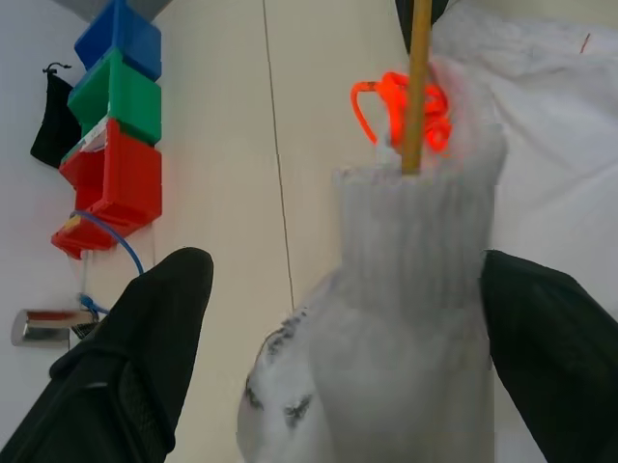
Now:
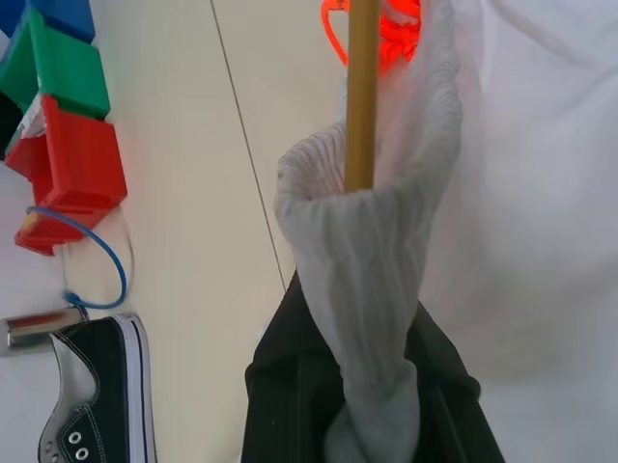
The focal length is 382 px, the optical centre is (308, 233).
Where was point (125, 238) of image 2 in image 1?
[150, 253]
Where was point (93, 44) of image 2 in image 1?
[157, 83]
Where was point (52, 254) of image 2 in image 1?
[79, 257]
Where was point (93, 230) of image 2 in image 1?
[125, 239]
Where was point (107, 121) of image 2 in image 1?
[156, 148]
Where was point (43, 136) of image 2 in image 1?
[100, 152]
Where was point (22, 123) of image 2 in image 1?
[84, 139]
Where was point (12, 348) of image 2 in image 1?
[25, 339]
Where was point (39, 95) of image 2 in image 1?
[106, 118]
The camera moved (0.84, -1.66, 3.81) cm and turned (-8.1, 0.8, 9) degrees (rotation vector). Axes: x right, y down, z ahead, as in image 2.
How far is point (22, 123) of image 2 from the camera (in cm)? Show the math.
Same point in image 1: (84, 139)
Lens distortion: small
Corrected for the turn = (84, 139) rotated by (8.1, -0.8, -9) degrees = (51, 118)
Shift in x = 51 - 22 = 29 px
Pixels from centre = 51 - 308 = -257 px
Depth = (focal length * move right - pixels from centre * move ahead) / shift = (382 * 0.84 - (-257) * 3.81) / 29 = (320.88 - (-979.17)) / 29 = 1300.05 / 29 = 44.8 cm
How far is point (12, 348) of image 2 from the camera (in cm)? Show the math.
Same point in image 1: (25, 339)
Lens distortion: too large to triangulate
Depth by eye: about 42.9 cm
